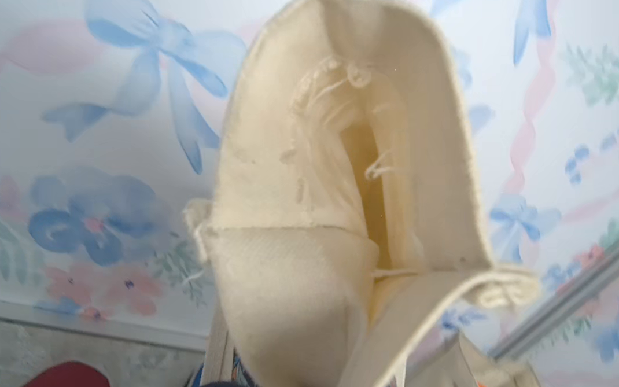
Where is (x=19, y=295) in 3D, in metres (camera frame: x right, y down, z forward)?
(-0.362, 0.121, 0.501)

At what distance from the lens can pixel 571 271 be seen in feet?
2.357

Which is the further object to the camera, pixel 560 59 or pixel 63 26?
pixel 560 59

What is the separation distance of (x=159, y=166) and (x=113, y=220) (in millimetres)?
90

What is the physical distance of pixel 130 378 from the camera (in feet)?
1.626

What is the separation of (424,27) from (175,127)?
373 mm

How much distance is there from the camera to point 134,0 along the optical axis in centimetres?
35.3

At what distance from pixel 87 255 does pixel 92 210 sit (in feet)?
0.221

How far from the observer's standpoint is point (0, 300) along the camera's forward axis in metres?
0.497

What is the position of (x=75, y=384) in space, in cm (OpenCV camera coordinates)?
(-25.2, 19.4, 42.7)

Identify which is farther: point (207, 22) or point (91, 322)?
point (91, 322)

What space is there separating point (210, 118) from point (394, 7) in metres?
0.357

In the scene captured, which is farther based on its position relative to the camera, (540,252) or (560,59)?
(540,252)

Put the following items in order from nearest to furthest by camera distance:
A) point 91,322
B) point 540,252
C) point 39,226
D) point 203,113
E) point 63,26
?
point 63,26, point 203,113, point 39,226, point 91,322, point 540,252

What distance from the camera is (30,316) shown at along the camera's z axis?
502 mm

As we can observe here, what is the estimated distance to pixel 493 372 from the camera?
0.497 m

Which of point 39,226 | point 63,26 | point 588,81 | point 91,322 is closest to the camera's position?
point 63,26

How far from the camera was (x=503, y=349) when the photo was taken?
31.50 inches

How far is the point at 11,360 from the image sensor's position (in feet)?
1.458

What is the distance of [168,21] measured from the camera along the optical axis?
36.7 cm

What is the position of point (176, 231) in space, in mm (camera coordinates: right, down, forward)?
(-166, 46, 496)

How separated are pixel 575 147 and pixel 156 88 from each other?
55.9cm

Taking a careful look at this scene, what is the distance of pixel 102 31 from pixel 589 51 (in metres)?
0.538
